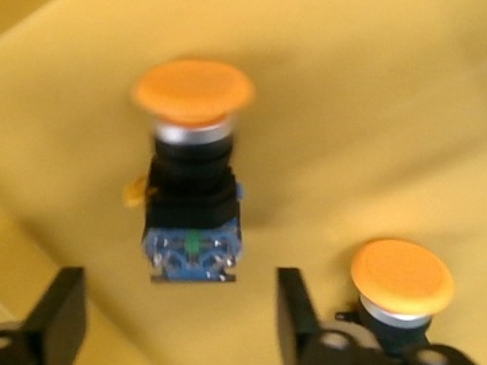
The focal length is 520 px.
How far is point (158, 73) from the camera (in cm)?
18.0
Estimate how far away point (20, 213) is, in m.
0.216
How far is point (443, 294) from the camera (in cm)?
19.6
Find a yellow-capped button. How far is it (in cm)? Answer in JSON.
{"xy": [397, 275], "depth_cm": 20.4}
